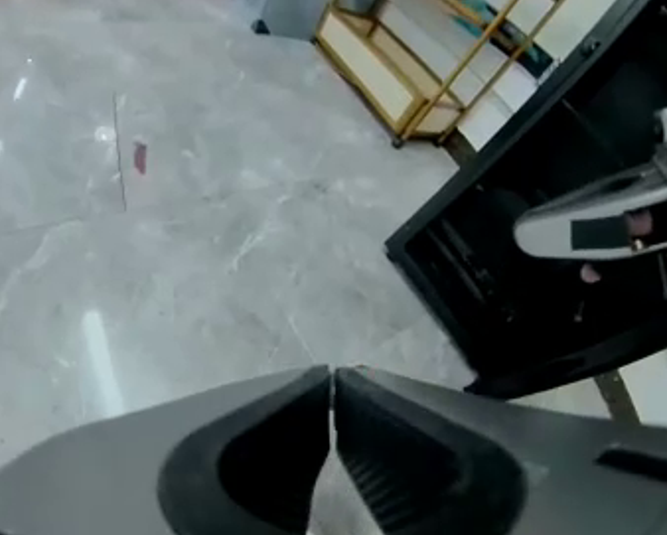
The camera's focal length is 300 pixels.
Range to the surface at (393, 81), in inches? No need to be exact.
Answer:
Depth: 34 inches.
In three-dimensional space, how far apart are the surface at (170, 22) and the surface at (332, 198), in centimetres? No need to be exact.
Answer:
My estimate is 95 centimetres.
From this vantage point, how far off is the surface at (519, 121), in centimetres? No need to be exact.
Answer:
Close to 37 centimetres.
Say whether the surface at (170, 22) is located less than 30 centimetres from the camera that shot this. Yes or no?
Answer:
No.
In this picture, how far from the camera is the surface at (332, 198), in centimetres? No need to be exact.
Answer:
About 72 centimetres.
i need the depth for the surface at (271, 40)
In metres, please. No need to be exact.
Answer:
It's 0.99 metres away.
